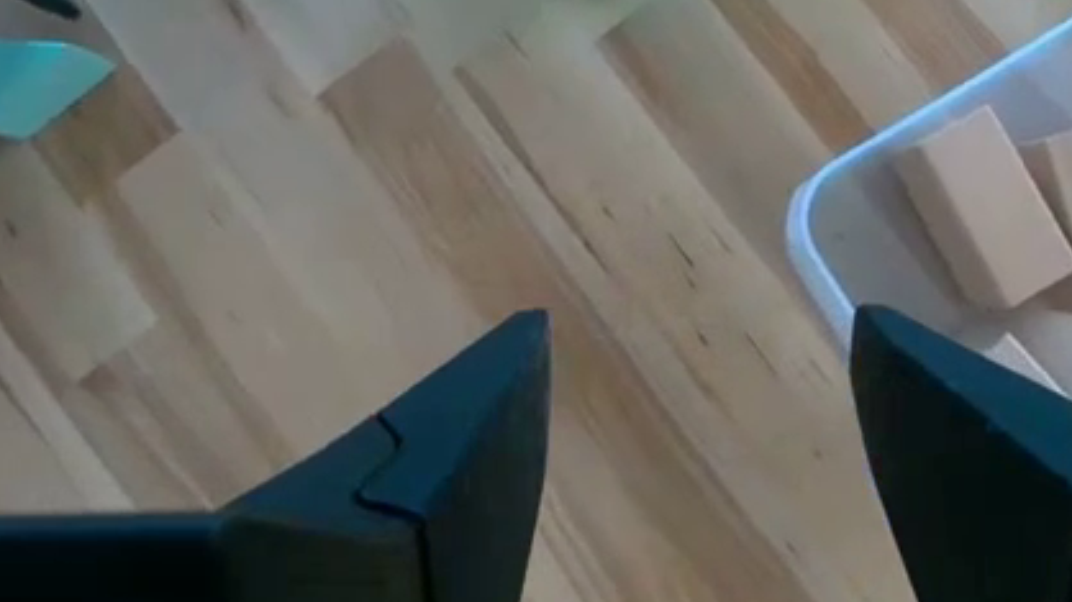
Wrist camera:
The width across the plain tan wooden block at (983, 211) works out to 37 millimetres.
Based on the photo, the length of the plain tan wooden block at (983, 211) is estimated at 61 millimetres.
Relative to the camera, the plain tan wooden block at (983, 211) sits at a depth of 267 millimetres.
